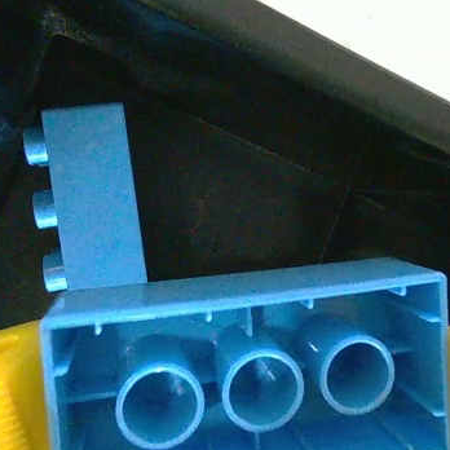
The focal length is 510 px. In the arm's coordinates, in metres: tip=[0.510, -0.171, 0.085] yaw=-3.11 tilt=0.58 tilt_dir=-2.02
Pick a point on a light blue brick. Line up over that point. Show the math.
Light blue brick: at (248, 382)
Where the gripper would land: (254, 350)
Gap right in the image ~ -0.002 m
Gap up in the image ~ -0.004 m
Image right, in the arm's axes = (cos(yaw), sin(yaw)) = (cos(-3.11), sin(-3.11)) = (-1.000, -0.032)
Image up, in the arm's axes = (-sin(yaw), cos(yaw)) = (0.032, -1.000)
Move = gap right * image right + gap up * image up = -0.002 * (-1.000, -0.032) + (-0.004) * (0.032, -1.000) = (0.002, 0.004) m
Target = tip + move = (0.510, -0.171) + (0.002, 0.004) = (0.512, -0.167) m
Distance to move = sqrt(0.002**2 + 0.004**2) = 0.004 m
Lined up before moving (within 0.02 m)? 0.004 < 0.02, so yes
